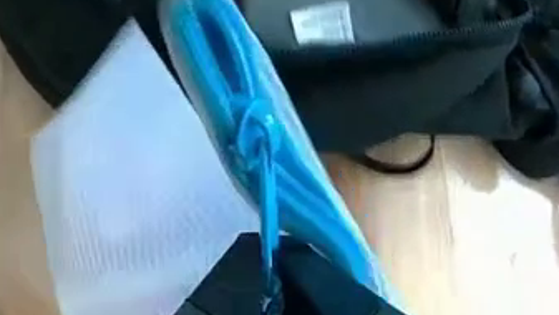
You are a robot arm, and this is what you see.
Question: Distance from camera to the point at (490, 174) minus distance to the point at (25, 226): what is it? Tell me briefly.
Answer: The gap is 104 millimeters.

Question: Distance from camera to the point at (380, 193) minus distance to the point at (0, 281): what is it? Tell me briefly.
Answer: The gap is 84 millimeters.

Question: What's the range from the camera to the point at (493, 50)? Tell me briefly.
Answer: About 275 millimeters.

